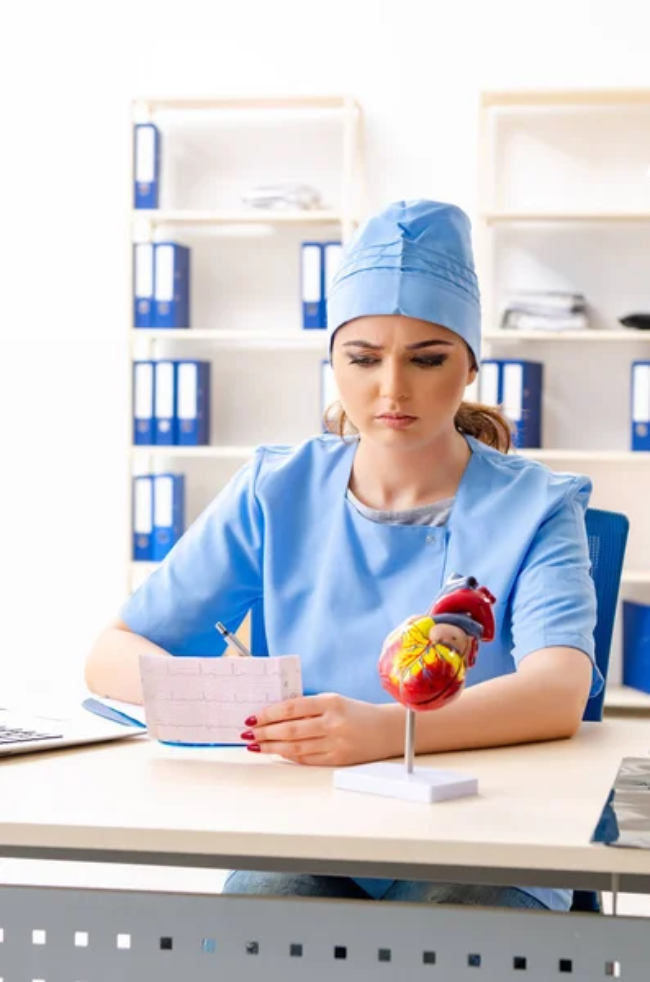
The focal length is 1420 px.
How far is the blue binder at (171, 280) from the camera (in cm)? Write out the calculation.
Endpoints: (172, 242), (171, 328)
Physical size ≈ 27.1 cm
Apparent size = √((172 - 171)² + (328 - 242)²) = 86 px
Distance = focal length · physical size / apparent size = 1420 · 27.1 / 86 = 447.5 cm
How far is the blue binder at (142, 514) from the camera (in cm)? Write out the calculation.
Endpoints: (141, 475), (141, 562)
Physical size ≈ 27.4 cm
Apparent size = 562 - 475 = 87 px
Distance = focal length · physical size / apparent size = 1420 · 27.4 / 87 = 447.2 cm
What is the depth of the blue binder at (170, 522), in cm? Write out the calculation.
Endpoints: (162, 473), (161, 561)
Physical size ≈ 27.5 cm
Apparent size = √((162 - 161)² + (561 - 473)²) = 88 px
Distance = focal length · physical size / apparent size = 1420 · 27.5 / 88 = 443.8 cm
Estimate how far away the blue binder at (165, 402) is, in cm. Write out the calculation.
Endpoints: (165, 360), (164, 445)
Physical size ≈ 26.8 cm
Apparent size = √((165 - 164)² + (445 - 360)²) = 85 px
Distance = focal length · physical size / apparent size = 1420 · 26.8 / 85 = 447.7 cm
